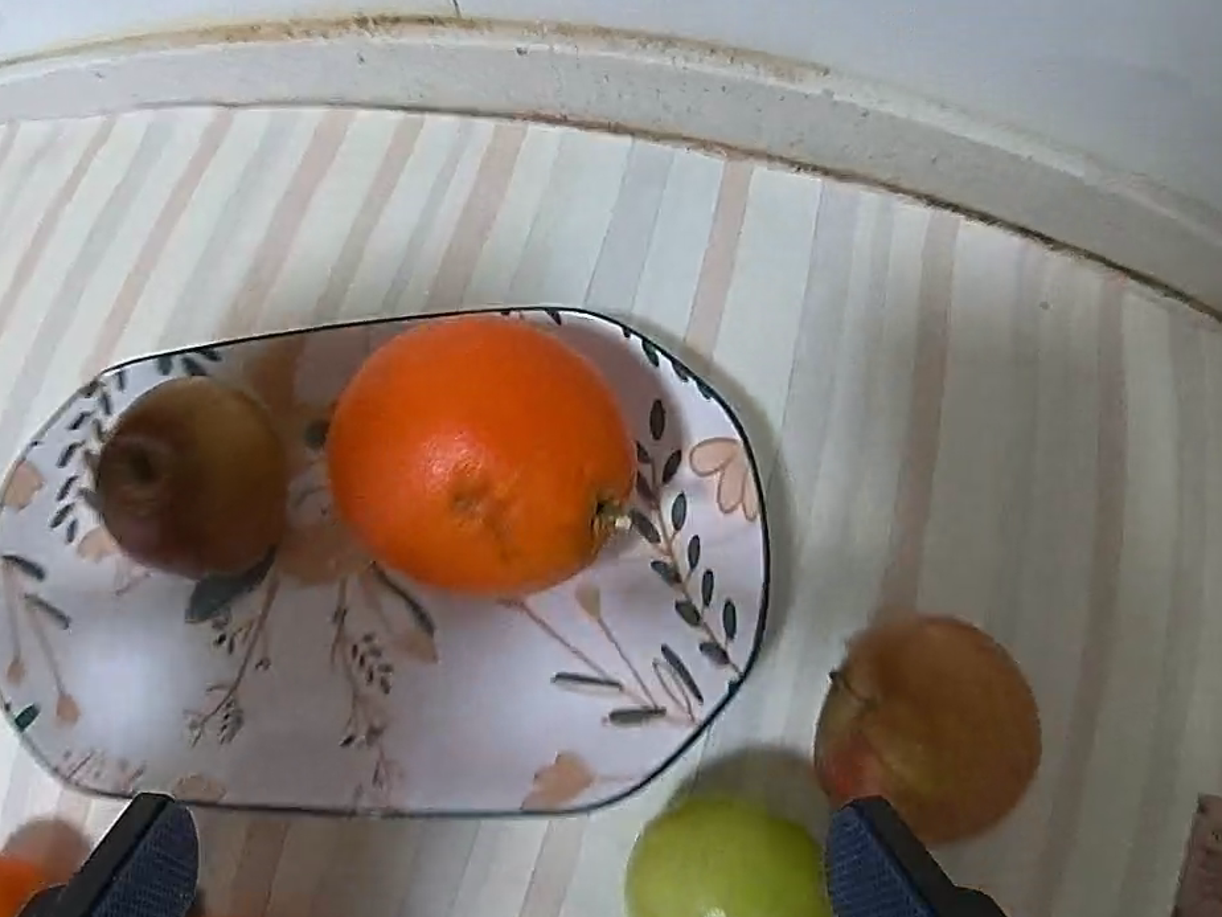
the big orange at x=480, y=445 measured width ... 8.0 centimetres
